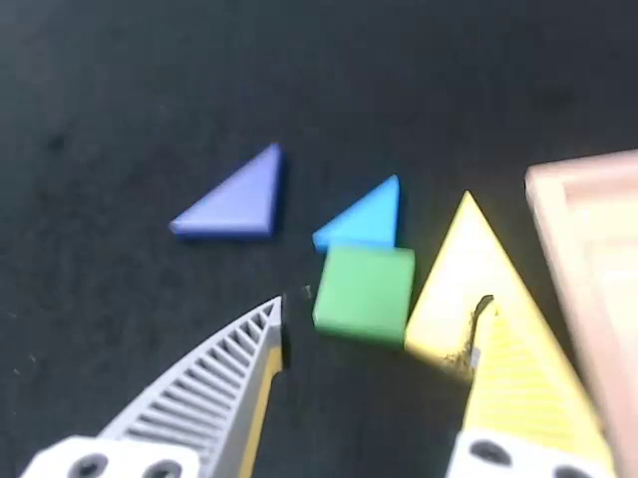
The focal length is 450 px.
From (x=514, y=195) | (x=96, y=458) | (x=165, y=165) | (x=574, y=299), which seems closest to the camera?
(x=96, y=458)

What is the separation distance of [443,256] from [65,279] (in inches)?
6.72

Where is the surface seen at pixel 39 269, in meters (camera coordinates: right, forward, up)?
(-0.128, 0.217, -0.017)

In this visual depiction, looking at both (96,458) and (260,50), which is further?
(260,50)

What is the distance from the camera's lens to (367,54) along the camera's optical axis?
0.826 ft

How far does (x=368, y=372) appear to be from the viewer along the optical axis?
17.3 centimetres

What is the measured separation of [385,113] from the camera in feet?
0.756

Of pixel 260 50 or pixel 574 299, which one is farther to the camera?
pixel 260 50

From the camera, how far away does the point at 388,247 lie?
188 mm

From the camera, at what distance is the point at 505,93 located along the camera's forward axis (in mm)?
225

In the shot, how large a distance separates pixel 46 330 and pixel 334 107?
6.81 inches

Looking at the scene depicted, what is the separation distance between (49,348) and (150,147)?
10.9cm

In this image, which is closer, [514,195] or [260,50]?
[514,195]

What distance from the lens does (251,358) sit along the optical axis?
10.2cm

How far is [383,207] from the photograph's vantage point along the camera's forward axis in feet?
0.647

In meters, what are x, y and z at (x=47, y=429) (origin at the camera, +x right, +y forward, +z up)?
(-0.104, 0.181, -0.078)

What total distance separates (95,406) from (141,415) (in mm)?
118

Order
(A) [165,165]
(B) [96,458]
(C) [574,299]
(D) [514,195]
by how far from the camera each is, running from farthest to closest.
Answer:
(A) [165,165] > (D) [514,195] > (C) [574,299] > (B) [96,458]

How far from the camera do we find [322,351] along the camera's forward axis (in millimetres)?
179

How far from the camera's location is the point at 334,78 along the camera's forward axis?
0.247 metres

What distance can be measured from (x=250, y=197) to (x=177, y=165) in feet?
0.166

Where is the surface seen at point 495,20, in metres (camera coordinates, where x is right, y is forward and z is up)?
(0.103, 0.250, 0.117)

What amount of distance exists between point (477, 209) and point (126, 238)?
161mm
